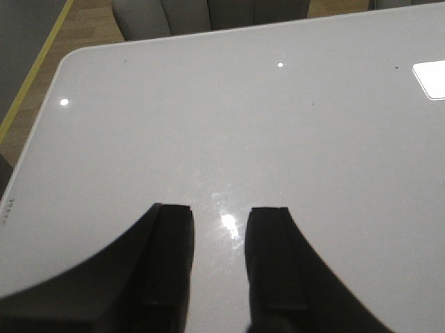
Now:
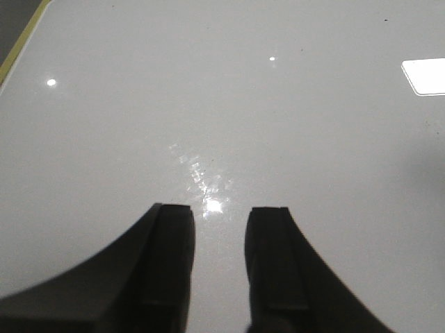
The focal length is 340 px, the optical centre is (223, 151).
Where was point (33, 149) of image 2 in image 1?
[54, 223]
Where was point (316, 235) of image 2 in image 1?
hidden
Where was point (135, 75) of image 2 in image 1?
[149, 136]
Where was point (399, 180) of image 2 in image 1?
[419, 251]
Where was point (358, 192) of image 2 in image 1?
[378, 267]
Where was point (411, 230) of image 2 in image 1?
[434, 309]
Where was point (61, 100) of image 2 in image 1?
[79, 167]
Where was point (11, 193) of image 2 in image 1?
[35, 273]
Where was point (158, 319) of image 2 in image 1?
on the gripper
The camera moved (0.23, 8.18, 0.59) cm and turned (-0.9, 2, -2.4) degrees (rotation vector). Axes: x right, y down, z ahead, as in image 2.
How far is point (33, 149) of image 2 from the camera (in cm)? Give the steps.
Match in image 1: (54, 223)
Lens distortion: small
Without the rotation = (54, 223) rotated by (0.9, -2, 2.4) degrees = (37, 211)
Parallax in y = 211 − 149 = 62 px
Pixels from centre = 211 − 151 = 60 px
Depth = (focal length × move down − pixels from centre × move ahead) / parallax = (340 × 8.18 − 60 × 0.59) / 62 = (2781.2 − 35.4) / 62 = 2745.8 / 62 = 44.3 cm
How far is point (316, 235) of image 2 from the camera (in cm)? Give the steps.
Match in image 1: hidden, so can't triangulate
Depth by eye ≈ 34.8 cm
